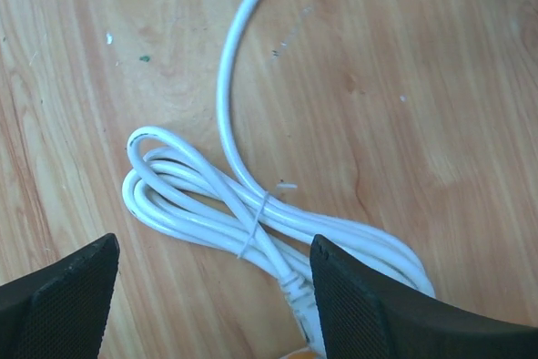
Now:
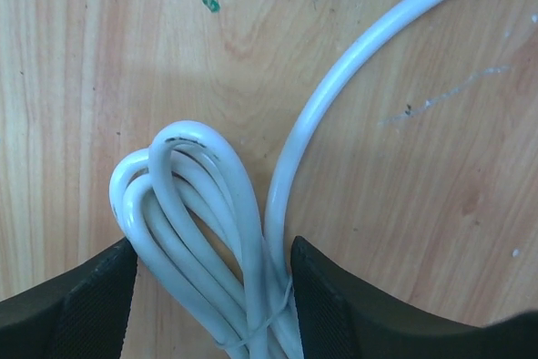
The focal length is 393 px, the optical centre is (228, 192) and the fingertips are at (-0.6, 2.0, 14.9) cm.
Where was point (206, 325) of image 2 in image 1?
[225, 248]
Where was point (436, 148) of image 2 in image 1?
[305, 64]
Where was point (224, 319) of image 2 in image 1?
[233, 238]
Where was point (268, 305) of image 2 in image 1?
[248, 205]
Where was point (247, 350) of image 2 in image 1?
[260, 250]
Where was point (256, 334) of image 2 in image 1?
[256, 232]
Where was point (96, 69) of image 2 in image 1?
[102, 120]
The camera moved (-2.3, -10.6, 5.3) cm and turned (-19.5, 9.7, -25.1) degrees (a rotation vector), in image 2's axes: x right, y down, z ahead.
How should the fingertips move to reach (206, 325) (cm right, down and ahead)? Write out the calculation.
In image 1: (225, 248)
Lens distortion: small
With the camera's turn undone = (225, 248) rotated by (19.5, -9.7, 25.1) degrees = (164, 95)
Shift in y = 95 − 325 = -230 px
Pixels from centre = 95 − 192 = -97 px
Depth = (focal length × move down − pixels from centre × move ahead) / shift = (393 × (-10.6) − (-97) × 5.3) / (-230) = (-4165.8 − (-514.1)) / (-230) = -3651.7 / (-230) = 15.9 cm
Right of the camera = (x − centre x) × depth / focal length = (206 − 228) × 15.9 / 393 = -0.9 cm
Down from the camera = (y − centre y) × depth / focal length = (325 − 192) × 15.9 / 393 = 5.4 cm
Offset = (right, down, depth) − fingertips = (-0.9, 5.4, 15.9) − (-0.6, 2.0, 14.9) = (-0.3, 3.4, 1.0) cm
If I closed now, would that point be between the fingertips? no
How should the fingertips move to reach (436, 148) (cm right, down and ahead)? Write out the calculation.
In image 1: (305, 64)
Lens distortion: small
With the camera's turn undone = (305, 64) rotated by (19.5, -9.7, 25.1) degrees = (331, -57)
Shift in y = -57 − 148 = -205 px
Pixels from centre = -57 − 192 = -249 px
Depth = (focal length × move down − pixels from centre × move ahead) / shift = (393 × (-10.6) − (-249) × 5.3) / (-205) = (-4165.8 − (-1319.7)) / (-205) = -2846.1 / (-205) = 13.9 cm
Right of the camera = (x − centre x) × depth / focal length = (436 − 228) × 13.9 / 393 = 7.4 cm
Down from the camera = (y − centre y) × depth / focal length = (148 − 192) × 13.9 / 393 = -1.6 cm
Offset = (right, down, depth) − fingertips = (7.4, -1.6, 13.9) − (-0.6, 2.0, 14.9) = (8.0, -3.6, -1.0) cm
If I closed now, would that point be between the fingertips? no
